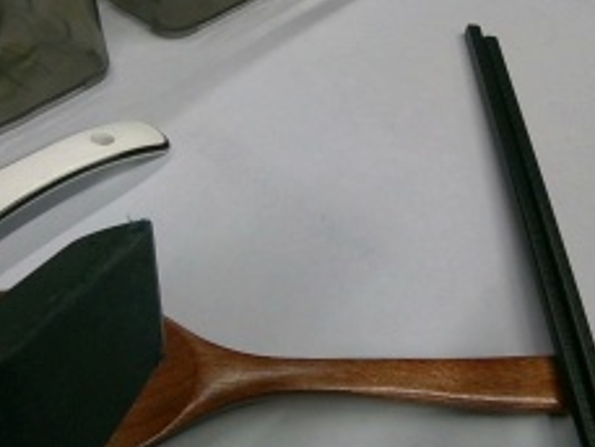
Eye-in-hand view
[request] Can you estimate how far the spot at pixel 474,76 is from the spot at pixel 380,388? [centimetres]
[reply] Estimated: 14.8 cm.
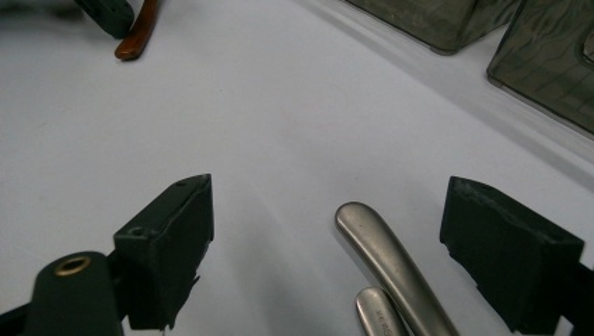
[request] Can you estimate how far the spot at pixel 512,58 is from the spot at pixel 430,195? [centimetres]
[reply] Estimated: 9.5 cm.
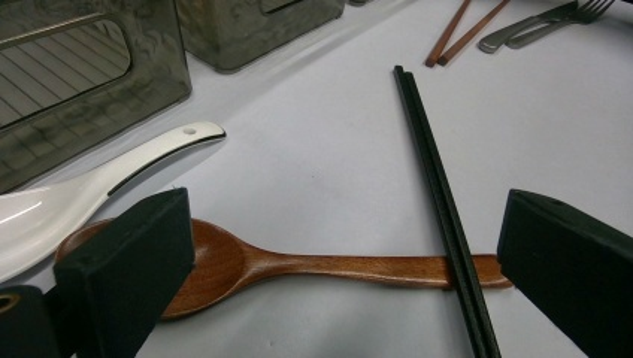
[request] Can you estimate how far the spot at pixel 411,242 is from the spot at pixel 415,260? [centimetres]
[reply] Estimated: 1.5 cm.
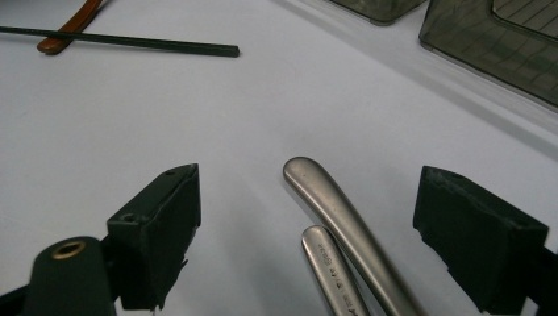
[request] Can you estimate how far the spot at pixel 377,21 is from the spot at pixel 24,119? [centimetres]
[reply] Estimated: 24.9 cm.
